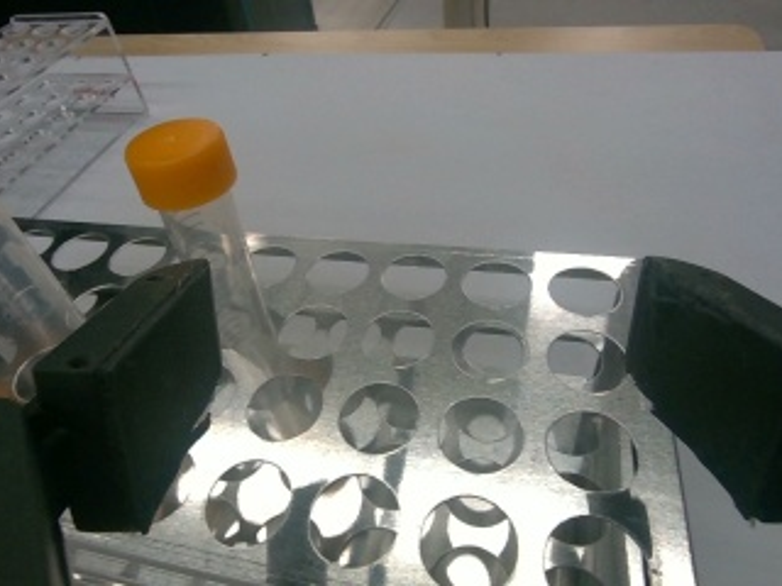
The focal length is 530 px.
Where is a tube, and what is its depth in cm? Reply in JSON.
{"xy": [179, 159], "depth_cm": 10.8}
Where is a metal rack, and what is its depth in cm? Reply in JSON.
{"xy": [419, 413], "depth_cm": 12.2}
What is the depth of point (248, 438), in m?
0.123
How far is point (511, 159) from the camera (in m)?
0.314
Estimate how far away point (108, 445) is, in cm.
6.7
